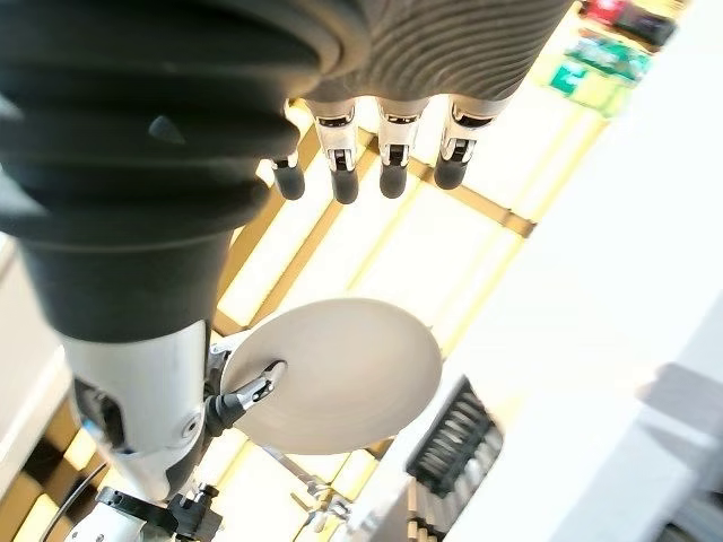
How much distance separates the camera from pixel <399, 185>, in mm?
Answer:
The camera is 205 mm from pixel <399, 185>.
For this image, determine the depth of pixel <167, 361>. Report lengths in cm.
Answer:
Approximately 11.6 cm.
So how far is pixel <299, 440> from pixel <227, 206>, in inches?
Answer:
I get 15.2 in.
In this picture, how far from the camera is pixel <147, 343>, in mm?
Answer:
The camera is 103 mm from pixel <147, 343>.
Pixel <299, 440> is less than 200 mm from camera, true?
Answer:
No.
